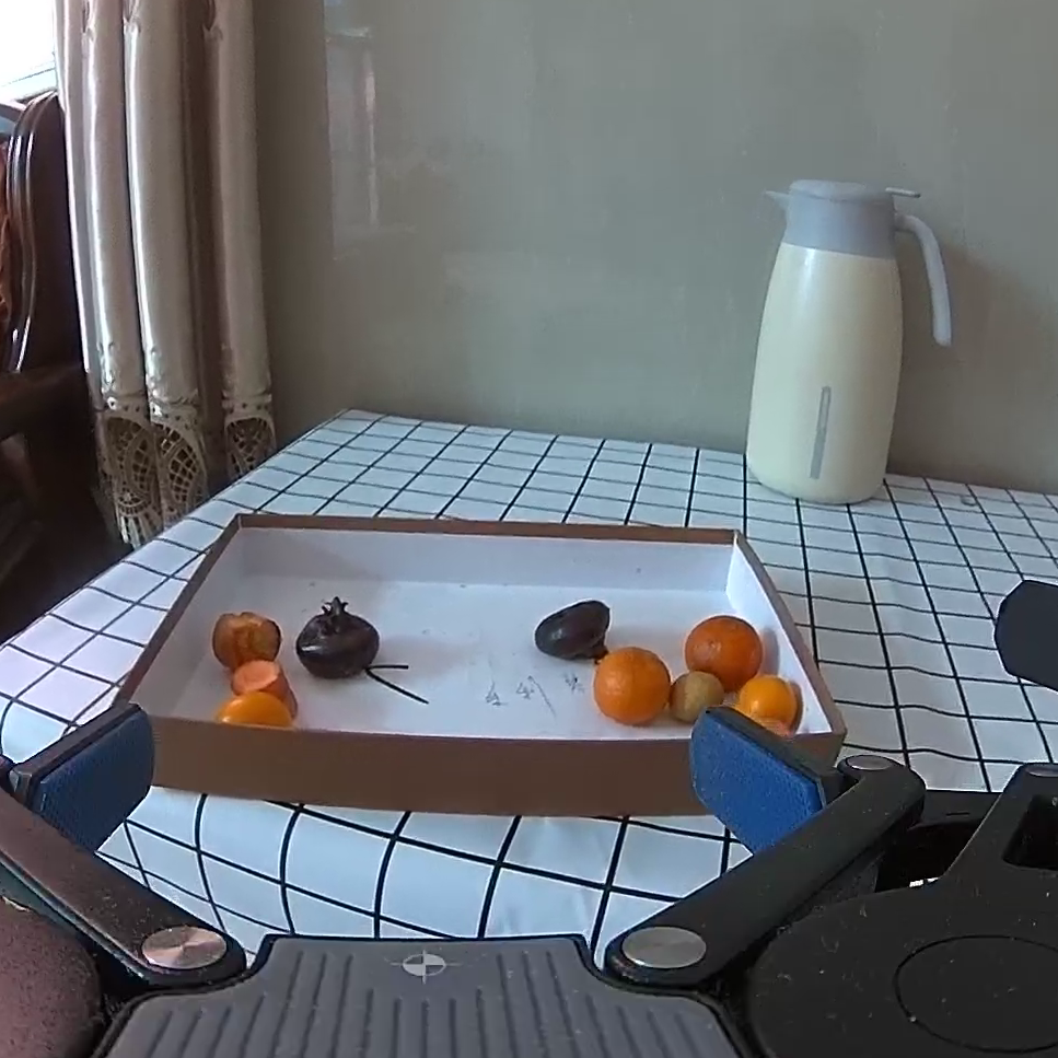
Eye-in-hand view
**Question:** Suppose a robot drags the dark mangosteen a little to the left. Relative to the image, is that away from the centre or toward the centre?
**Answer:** away from the centre

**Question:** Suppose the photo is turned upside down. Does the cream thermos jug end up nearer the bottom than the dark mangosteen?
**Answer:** yes

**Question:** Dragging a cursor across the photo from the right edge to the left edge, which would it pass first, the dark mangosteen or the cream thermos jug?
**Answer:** the cream thermos jug

